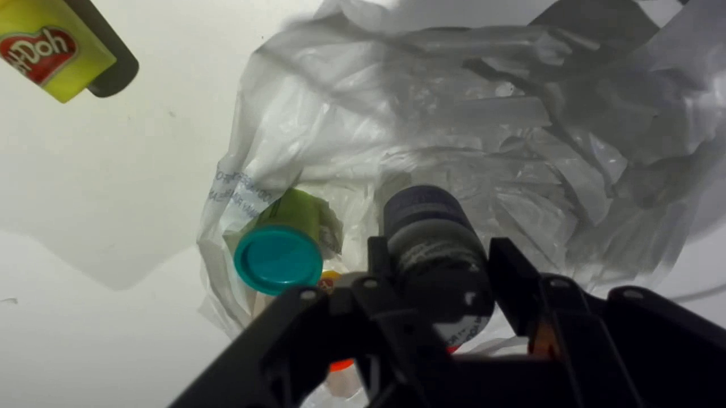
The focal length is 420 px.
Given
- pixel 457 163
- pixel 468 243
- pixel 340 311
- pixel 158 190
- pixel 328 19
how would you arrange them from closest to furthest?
1. pixel 340 311
2. pixel 468 243
3. pixel 328 19
4. pixel 457 163
5. pixel 158 190

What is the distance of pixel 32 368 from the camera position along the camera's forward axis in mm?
385

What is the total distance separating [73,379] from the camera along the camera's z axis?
1.281 feet

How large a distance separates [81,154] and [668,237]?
376mm

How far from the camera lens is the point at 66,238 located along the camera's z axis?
1.005 ft

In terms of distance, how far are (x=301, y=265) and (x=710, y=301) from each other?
0.309m

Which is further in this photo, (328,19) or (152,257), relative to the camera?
(152,257)

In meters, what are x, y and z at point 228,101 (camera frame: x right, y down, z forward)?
(-0.082, -0.064, 0.251)

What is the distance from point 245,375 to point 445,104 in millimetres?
189

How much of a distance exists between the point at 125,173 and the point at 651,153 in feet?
1.044

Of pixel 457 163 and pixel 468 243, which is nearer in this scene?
pixel 468 243

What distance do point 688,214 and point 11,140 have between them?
423 mm

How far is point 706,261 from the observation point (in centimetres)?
29.7

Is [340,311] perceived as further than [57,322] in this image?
No

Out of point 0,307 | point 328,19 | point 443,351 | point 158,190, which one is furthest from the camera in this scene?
point 0,307

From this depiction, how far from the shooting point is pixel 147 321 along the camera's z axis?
34.8 cm

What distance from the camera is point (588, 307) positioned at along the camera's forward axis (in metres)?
0.114

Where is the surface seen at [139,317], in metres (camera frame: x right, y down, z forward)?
(-0.188, 0.092, 0.346)

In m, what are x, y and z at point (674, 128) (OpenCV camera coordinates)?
(0.152, -0.038, 0.204)

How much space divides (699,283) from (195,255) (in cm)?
37.3

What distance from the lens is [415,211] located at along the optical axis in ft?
0.594

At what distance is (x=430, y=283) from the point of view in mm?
151

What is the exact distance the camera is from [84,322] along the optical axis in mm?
350
